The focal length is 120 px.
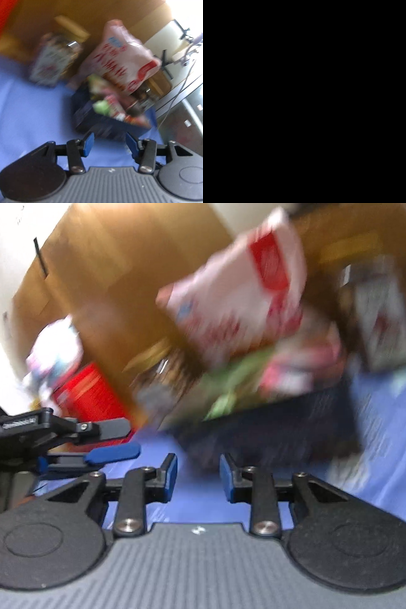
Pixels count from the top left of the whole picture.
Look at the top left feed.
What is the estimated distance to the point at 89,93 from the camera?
227 millimetres

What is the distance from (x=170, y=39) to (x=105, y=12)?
26.9 cm

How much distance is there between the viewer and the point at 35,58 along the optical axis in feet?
0.642

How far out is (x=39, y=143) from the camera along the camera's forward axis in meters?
0.156

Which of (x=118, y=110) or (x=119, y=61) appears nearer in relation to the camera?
(x=118, y=110)

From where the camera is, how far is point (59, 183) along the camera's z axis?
0.045 m

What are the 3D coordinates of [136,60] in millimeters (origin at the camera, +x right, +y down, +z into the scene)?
(96, -117, 300)

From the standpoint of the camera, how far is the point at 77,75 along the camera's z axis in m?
0.324

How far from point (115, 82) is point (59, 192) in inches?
11.96

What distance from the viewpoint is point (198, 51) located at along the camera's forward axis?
31.8cm

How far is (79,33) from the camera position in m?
0.208

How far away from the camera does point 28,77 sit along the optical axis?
229 millimetres

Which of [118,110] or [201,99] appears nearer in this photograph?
[118,110]

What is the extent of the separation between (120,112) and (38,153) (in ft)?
0.651

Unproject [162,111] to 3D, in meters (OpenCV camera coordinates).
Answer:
(0.360, 0.057, 0.619)

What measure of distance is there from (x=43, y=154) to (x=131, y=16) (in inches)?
13.84

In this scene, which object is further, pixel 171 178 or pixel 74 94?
pixel 74 94
